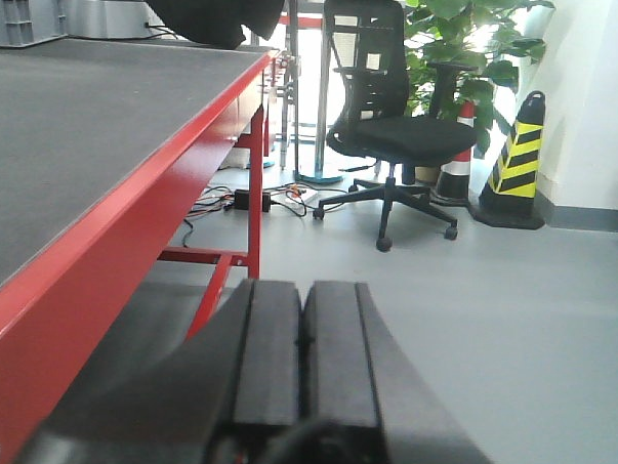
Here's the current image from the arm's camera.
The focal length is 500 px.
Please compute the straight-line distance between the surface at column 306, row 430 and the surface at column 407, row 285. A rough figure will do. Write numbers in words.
Six feet.

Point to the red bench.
column 130, row 137

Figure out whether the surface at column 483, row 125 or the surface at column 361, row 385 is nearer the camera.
The surface at column 361, row 385.

